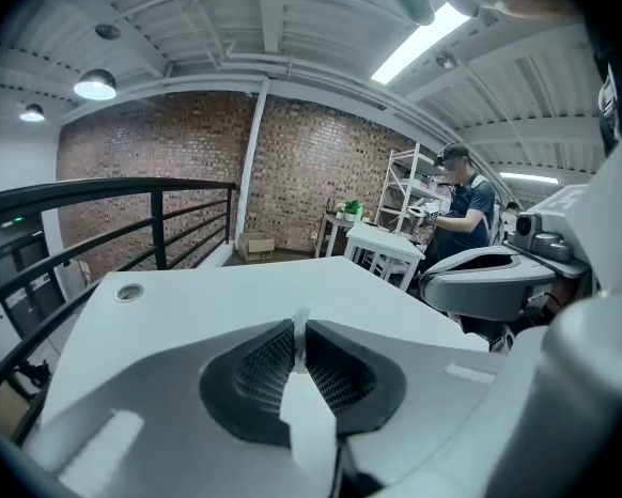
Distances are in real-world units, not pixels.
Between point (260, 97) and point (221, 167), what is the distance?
3.869 feet

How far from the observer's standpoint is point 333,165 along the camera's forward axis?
7.329ft

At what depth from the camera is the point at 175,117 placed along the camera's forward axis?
1.606 metres

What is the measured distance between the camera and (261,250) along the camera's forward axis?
2.109 meters

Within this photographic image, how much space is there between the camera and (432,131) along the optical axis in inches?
79.44

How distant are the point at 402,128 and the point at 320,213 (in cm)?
193.5

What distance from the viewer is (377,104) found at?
73.35 inches

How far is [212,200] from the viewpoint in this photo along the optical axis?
2.132 metres

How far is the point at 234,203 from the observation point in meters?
2.238

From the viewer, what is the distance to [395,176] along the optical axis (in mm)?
2261

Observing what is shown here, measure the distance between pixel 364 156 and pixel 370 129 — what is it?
17.61 inches

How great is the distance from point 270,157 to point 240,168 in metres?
0.484

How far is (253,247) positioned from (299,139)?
5.540 ft

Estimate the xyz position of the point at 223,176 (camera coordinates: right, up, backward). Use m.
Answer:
(-1.318, 1.103, -2.120)

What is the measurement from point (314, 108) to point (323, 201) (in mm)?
1426

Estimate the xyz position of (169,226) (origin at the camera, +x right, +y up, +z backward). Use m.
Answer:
(-2.265, 0.362, -2.032)

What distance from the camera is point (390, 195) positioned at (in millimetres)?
2416

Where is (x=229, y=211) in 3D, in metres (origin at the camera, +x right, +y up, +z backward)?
(-1.197, 0.558, -2.151)
